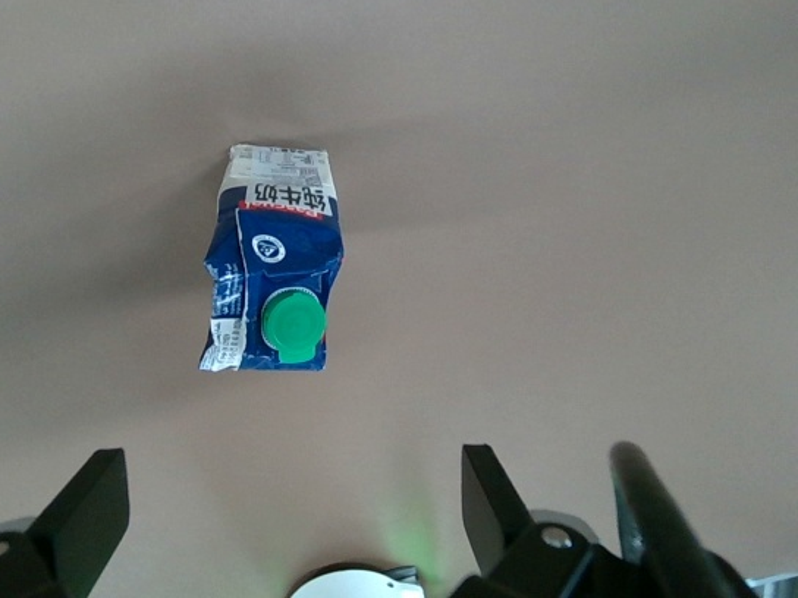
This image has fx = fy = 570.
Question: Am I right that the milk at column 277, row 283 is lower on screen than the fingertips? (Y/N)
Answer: N.

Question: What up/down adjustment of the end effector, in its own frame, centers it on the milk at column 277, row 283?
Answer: Up by 29 millimetres.

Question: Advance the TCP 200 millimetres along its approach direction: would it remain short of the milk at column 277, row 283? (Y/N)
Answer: N.

